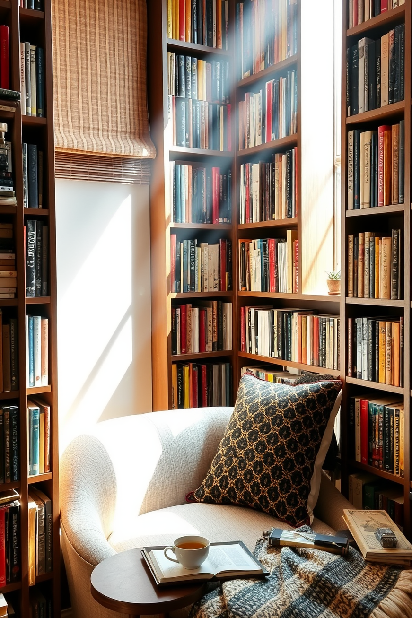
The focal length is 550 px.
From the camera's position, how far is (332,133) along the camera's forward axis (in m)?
2.37

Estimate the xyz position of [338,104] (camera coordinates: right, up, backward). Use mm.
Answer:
(567, 876, -2361)

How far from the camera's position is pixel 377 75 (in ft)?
6.19

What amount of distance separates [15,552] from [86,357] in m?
0.86

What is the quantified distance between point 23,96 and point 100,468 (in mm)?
1306

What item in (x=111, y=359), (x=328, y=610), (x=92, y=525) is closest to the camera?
(x=328, y=610)

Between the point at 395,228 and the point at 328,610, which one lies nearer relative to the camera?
the point at 328,610

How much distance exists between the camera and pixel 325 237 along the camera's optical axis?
2367 mm

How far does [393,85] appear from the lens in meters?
1.82

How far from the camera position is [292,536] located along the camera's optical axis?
1.62 metres

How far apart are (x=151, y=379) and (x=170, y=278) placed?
507 millimetres

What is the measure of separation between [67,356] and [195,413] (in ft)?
1.98

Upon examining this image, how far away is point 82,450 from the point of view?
196 centimetres

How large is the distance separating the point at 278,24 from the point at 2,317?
168cm

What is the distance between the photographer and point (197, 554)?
1.34 meters

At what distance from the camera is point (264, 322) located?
2.51 metres

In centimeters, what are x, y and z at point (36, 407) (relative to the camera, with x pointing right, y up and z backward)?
(-58, -34, -191)

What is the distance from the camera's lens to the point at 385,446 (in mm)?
1918

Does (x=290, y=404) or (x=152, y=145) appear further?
(x=152, y=145)

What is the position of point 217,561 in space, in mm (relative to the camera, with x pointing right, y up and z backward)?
(30, -644, -1426)

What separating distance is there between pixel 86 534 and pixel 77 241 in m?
1.25

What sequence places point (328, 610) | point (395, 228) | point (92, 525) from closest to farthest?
point (328, 610) → point (92, 525) → point (395, 228)

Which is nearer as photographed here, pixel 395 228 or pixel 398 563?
pixel 398 563
